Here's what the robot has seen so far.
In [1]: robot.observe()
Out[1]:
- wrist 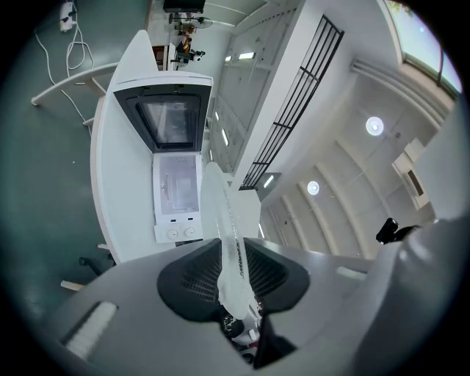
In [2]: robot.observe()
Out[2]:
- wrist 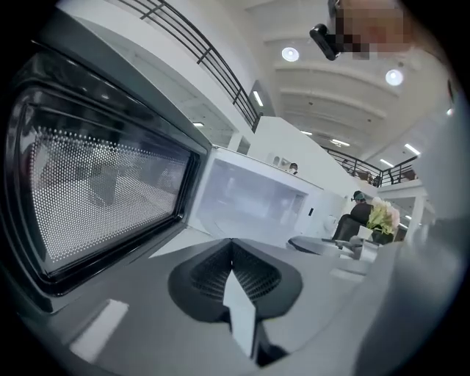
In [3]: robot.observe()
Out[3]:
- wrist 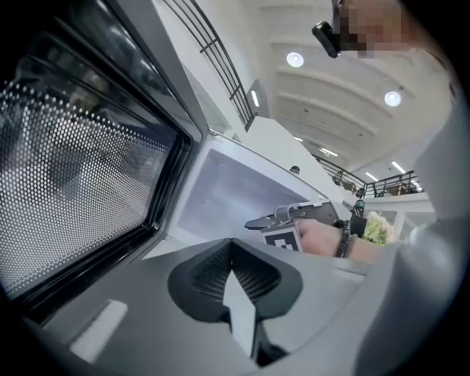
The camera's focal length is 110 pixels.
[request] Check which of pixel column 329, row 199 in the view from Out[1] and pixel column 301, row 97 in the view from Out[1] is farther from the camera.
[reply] Pixel column 329, row 199 in the view from Out[1].
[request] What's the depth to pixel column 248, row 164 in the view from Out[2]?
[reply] 28 cm.
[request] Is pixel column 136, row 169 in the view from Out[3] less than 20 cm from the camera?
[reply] Yes.
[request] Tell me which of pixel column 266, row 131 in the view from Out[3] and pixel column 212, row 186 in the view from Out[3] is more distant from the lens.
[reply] Pixel column 266, row 131 in the view from Out[3].
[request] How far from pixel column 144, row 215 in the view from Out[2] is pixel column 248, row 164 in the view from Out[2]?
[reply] 24 cm.
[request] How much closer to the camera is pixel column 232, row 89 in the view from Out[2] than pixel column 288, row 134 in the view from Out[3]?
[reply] 76 cm.
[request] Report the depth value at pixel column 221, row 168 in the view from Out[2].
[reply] 29 cm.
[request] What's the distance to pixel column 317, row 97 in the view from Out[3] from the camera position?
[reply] 283 cm.
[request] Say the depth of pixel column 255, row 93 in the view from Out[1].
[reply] 225 cm.
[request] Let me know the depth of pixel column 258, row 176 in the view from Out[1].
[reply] 462 cm.
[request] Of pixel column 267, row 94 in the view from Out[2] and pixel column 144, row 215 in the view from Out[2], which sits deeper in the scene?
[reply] Pixel column 267, row 94 in the view from Out[2].
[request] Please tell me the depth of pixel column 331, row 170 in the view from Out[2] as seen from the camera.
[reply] 250 cm.
